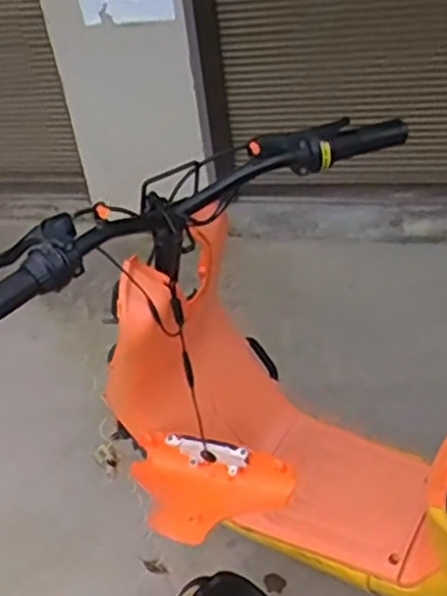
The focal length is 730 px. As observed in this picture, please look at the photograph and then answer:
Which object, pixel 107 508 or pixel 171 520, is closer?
pixel 171 520

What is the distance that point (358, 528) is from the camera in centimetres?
133.1

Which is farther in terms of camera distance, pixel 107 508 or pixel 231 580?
pixel 107 508

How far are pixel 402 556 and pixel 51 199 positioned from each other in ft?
6.389

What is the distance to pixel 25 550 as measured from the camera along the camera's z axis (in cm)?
170.1

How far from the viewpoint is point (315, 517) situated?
135.4 centimetres

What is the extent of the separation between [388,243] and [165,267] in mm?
1710

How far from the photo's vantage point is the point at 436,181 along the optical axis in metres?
2.578

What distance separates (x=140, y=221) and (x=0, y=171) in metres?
2.014

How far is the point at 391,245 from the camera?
2.590 metres

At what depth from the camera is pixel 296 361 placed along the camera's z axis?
2.035 meters

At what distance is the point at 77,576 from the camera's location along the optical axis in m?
1.626

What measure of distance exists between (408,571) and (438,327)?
0.691 m

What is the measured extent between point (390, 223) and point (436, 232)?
16.5 cm

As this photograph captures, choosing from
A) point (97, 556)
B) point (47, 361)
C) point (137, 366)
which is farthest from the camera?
point (47, 361)

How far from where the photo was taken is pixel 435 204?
101.73 inches

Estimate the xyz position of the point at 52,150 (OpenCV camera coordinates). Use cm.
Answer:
(-59.6, -50.9, 260.8)

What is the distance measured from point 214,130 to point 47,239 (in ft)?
5.705

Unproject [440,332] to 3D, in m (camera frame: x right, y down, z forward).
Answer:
(0.528, 0.085, 1.773)

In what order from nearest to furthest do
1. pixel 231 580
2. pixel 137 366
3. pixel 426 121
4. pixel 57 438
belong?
pixel 137 366
pixel 231 580
pixel 57 438
pixel 426 121

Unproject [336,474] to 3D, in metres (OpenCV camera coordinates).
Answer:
(0.221, 0.346, 1.400)

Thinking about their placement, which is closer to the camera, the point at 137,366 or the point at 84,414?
the point at 137,366

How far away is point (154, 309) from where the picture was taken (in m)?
1.008
